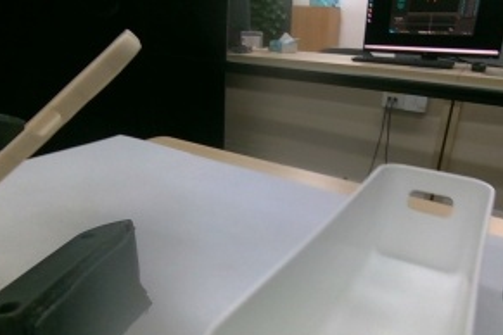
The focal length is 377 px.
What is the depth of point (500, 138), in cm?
138.5
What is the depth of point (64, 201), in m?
0.473
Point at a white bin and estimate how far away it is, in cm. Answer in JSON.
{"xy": [372, 303], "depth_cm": 31.8}
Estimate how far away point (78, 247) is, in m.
0.076
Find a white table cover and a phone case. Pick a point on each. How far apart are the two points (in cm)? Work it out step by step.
White table cover: at (182, 234), depth ≈ 40.9 cm
Phone case: at (33, 130), depth ≈ 21.5 cm
Difference in the image plane ≈ 8.0 cm
Depth difference = 40.9 - 21.5 = 19.4 cm
Straight-line distance = √(difference in the image plane² + depth difference²) = √(8.0² + 19.4²) = 21.0 cm
